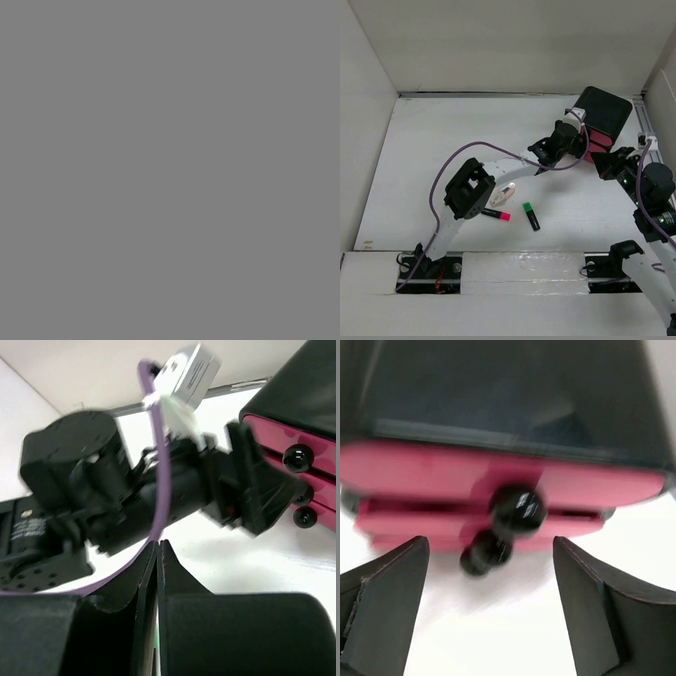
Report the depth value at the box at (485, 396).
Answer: 11.7 cm
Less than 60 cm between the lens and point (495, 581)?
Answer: Yes
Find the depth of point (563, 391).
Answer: 13.1 cm
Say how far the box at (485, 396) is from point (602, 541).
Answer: 25.7 cm
